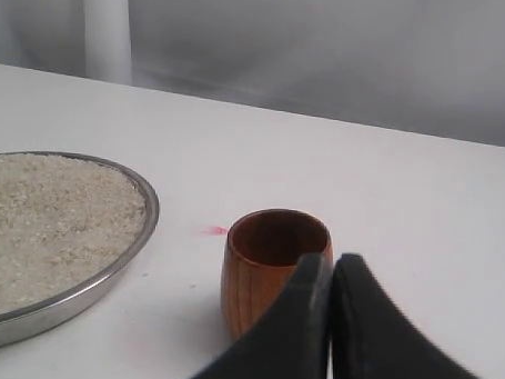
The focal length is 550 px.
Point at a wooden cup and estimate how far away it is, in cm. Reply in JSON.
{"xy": [269, 240], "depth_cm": 38.4}
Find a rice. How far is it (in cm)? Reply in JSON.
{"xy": [51, 218], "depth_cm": 45.1}
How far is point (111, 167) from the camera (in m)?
0.497
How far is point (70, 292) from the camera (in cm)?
36.0
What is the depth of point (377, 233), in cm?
50.4
